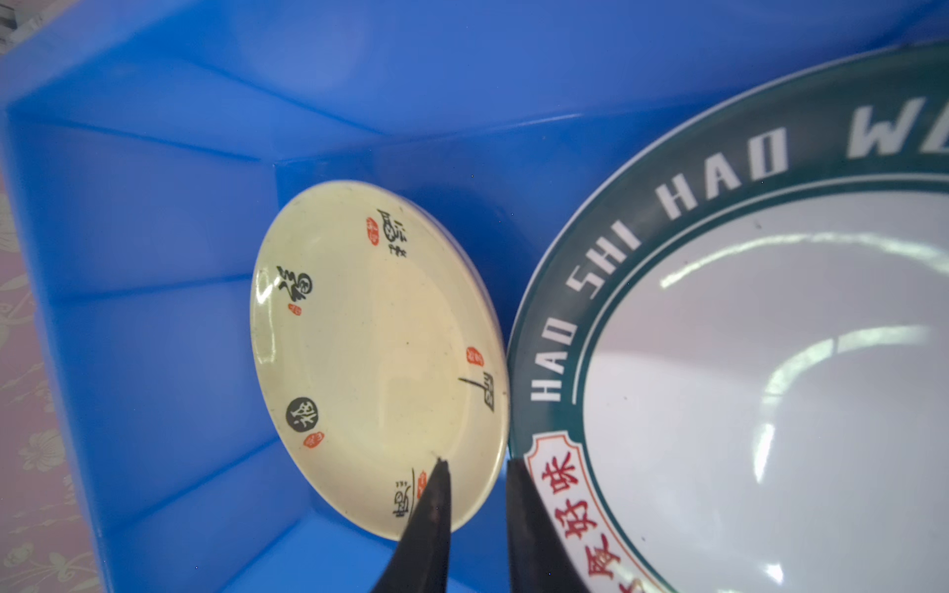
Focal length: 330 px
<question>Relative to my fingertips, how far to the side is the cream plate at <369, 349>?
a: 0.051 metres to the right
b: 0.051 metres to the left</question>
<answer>b</answer>
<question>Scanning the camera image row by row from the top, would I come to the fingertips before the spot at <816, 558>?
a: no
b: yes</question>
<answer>b</answer>
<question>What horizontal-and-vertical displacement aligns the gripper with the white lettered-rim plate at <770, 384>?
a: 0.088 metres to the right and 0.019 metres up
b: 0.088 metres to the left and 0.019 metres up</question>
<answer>a</answer>
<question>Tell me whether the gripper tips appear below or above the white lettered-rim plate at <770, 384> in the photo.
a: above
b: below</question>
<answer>b</answer>
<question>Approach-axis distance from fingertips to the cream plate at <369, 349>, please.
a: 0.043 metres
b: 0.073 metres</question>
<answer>b</answer>
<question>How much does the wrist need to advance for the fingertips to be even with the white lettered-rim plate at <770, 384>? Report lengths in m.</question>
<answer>0.014 metres</answer>
